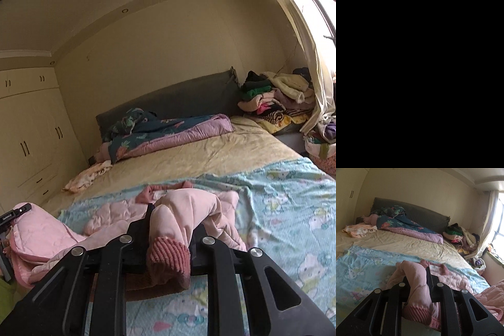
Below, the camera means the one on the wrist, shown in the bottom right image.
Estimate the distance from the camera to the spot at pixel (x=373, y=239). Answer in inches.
30.1 inches
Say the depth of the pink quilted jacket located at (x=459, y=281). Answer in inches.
17.9 inches
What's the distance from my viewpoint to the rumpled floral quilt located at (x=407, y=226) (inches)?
50.0 inches
